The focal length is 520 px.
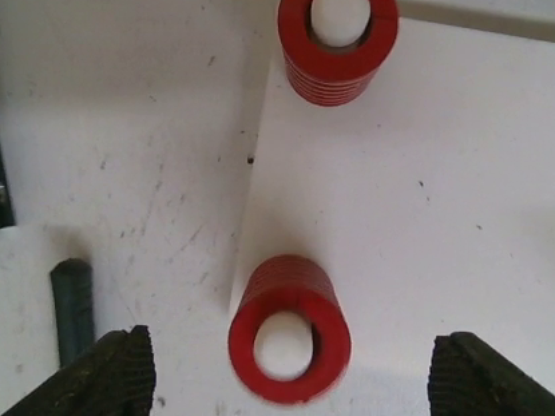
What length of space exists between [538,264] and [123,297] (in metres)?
0.15

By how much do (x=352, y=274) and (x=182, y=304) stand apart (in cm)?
6.3

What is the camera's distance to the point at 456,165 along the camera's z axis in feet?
0.57

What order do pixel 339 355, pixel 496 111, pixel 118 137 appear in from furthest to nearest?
pixel 118 137, pixel 496 111, pixel 339 355

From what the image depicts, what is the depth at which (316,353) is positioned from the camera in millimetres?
128

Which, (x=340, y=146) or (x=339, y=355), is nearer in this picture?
(x=339, y=355)

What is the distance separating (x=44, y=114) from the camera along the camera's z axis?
194 millimetres

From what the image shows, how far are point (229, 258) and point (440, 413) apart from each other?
114mm

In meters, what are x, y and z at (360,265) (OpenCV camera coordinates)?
(0.029, 0.020, 0.186)

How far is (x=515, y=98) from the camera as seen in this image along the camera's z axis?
0.564 feet

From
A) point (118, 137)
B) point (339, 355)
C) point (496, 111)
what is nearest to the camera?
point (339, 355)

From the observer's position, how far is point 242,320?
0.13 meters

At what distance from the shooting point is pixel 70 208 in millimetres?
195

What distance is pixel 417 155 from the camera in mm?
176

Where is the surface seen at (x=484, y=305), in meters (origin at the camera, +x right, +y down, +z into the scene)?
(0.073, 0.034, 0.182)

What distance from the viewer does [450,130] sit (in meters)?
0.17

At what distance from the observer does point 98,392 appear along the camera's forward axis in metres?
0.07

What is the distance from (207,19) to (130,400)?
14.4 cm

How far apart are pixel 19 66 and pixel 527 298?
0.20m

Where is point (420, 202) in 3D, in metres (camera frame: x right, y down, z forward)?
(0.049, -0.002, 0.178)

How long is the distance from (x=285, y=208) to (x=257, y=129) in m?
0.03

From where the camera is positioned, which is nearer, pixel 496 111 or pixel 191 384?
pixel 496 111
